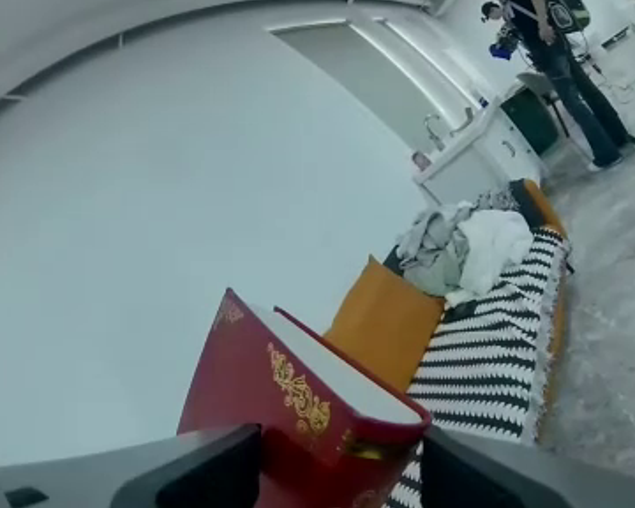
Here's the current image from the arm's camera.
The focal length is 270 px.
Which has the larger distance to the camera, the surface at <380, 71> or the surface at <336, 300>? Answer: surface at <380, 71>
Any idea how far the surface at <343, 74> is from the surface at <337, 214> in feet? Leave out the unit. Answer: 4.8
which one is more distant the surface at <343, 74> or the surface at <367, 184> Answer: surface at <343, 74>
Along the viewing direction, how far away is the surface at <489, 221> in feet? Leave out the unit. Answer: 2.9
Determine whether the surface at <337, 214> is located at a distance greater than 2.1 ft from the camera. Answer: yes
